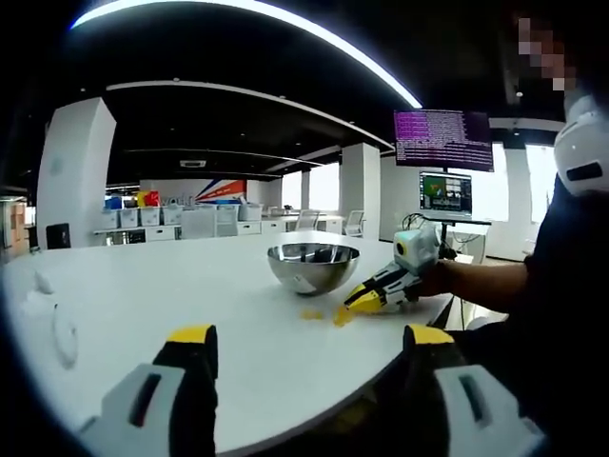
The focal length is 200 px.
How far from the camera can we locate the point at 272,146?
16.335 ft

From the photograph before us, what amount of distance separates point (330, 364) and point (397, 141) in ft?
3.785

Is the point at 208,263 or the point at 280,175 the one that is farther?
the point at 280,175

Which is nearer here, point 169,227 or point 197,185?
point 169,227

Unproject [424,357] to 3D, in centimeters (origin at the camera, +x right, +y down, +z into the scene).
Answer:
(5.4, 5.9, 7.0)

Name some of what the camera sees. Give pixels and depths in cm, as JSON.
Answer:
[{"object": "stand", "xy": [444, 231], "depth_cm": 102.9}, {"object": "bowl", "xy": [313, 267], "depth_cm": 33.7}, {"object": "candies", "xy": [318, 315], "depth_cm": 32.6}]

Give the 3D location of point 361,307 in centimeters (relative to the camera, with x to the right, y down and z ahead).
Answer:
(8.3, 12.7, 31.3)

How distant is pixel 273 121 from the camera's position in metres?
3.610

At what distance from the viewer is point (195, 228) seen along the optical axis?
1430mm

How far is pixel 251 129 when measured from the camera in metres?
3.861

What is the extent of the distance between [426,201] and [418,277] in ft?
2.826

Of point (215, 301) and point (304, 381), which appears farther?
point (215, 301)

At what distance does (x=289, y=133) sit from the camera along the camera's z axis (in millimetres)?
4268

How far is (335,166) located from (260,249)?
5099 mm

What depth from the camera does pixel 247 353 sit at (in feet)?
0.705

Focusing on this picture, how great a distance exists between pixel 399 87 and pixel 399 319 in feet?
9.039

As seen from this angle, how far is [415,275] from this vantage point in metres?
0.311

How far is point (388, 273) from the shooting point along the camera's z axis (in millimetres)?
354
